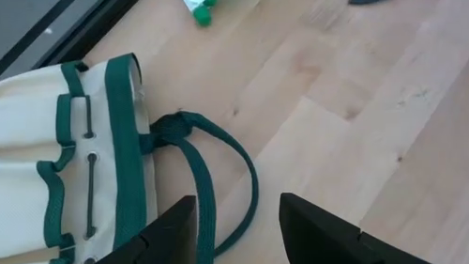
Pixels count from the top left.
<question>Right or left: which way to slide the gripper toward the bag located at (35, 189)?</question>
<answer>Left</answer>
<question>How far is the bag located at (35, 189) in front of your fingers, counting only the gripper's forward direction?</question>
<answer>6.7 centimetres</answer>
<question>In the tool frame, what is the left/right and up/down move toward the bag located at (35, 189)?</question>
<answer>Left 11.5 centimetres, down 2.8 centimetres</answer>
